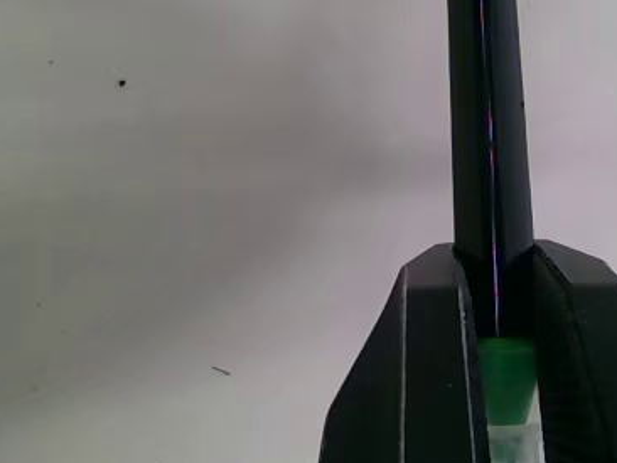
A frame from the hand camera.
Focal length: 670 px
the camera and the point at (520, 372) more than 0.04 m apart? (yes/no)

Yes.

Find which of the point at (429, 344) and the point at (80, 98) lies farther from the camera.

The point at (80, 98).

please estimate depth for the point at (547, 374)

Approx. 0.077 m.

I'd like to know the distance between the point at (547, 374) and the point at (429, 344).

Approx. 0.020 m.

Tell me whether the point at (193, 377) is closer to the camera than the point at (432, 292). (yes/no)

No.

Give me the depth of the point at (103, 93).

Approx. 0.161 m.

Distance of the point at (193, 377) relative to the point at (520, 372)?

Approx. 0.105 m.

